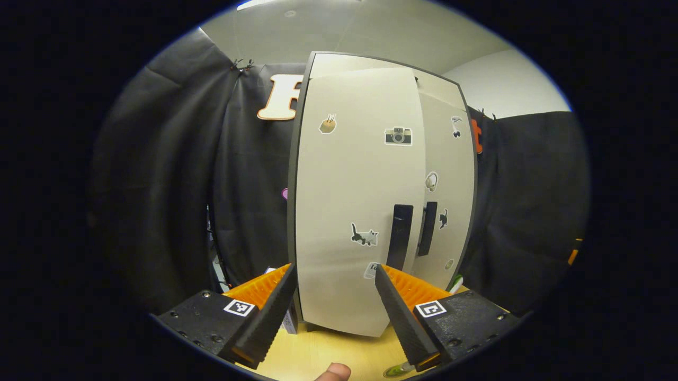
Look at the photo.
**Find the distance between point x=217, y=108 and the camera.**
52.6 cm, roughly.

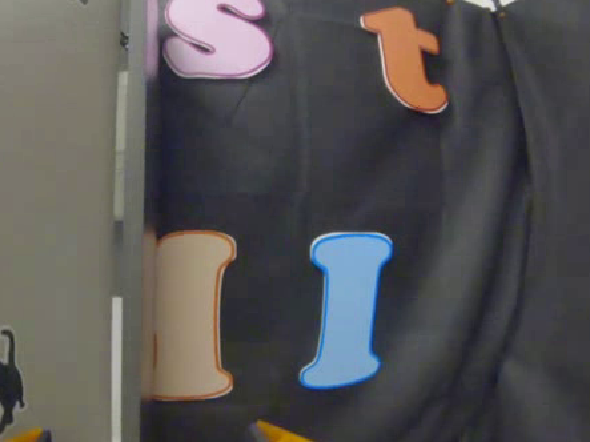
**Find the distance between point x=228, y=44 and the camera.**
67.9 cm, roughly.

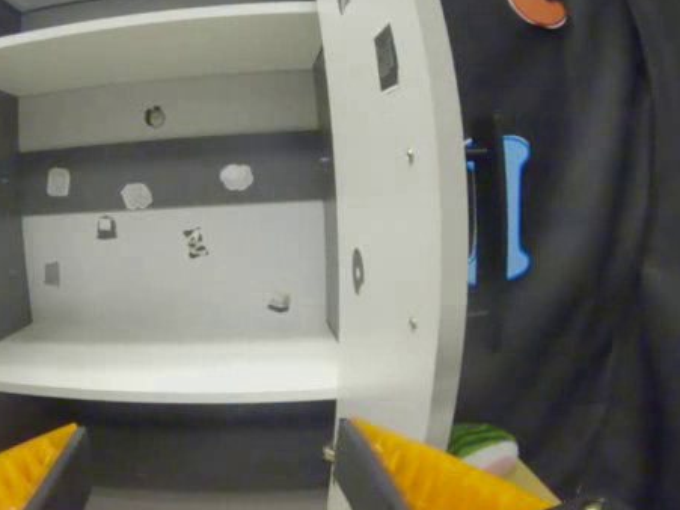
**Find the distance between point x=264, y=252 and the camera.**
70.9 cm, roughly.

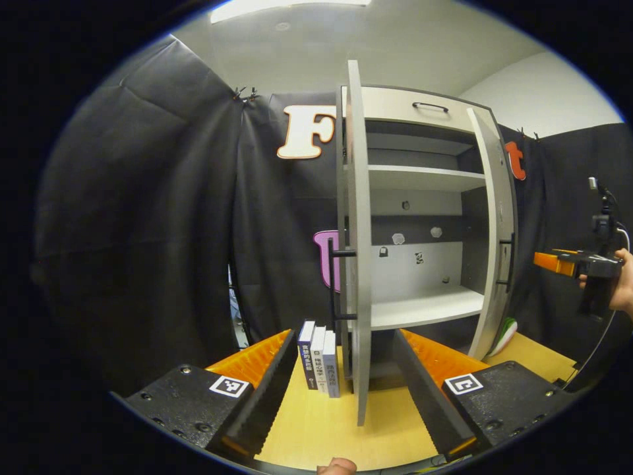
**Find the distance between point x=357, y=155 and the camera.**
22.4 cm, roughly.

